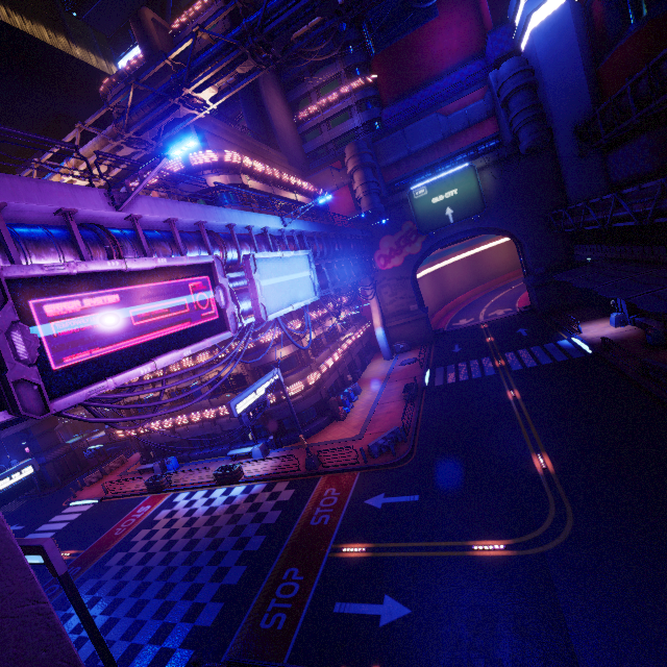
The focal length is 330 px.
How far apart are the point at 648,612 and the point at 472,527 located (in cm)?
548

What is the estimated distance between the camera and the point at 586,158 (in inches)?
1258

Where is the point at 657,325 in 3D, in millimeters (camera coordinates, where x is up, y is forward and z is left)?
(558, 23812, -23106)

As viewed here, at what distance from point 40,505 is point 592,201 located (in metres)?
57.1

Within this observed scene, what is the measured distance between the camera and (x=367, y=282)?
42156 millimetres

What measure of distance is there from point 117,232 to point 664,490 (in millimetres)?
20993

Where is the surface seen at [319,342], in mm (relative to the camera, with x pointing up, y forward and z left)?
(-877, 33031, 1394)

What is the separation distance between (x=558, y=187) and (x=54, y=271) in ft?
141

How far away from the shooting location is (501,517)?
45.3ft

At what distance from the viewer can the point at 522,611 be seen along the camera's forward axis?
404 inches

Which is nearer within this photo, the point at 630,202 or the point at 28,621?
the point at 28,621

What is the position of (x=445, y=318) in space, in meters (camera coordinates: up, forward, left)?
(2.45, 53.97, -18.13)

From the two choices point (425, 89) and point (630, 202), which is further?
point (425, 89)

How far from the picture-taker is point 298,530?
56.6 ft

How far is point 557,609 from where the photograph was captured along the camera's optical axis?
32.8 ft

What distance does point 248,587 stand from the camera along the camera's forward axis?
1481 cm

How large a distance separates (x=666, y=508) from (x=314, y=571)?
44.4 feet

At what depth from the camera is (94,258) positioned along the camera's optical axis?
9.01 meters

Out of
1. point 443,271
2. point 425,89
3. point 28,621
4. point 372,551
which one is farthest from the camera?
point 443,271

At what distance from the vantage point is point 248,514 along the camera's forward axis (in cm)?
2022

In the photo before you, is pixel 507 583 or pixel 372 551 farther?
pixel 372 551

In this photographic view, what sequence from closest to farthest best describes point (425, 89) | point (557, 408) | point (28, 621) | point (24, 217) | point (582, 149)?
1. point (28, 621)
2. point (24, 217)
3. point (557, 408)
4. point (582, 149)
5. point (425, 89)

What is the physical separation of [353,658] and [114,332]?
1227 cm
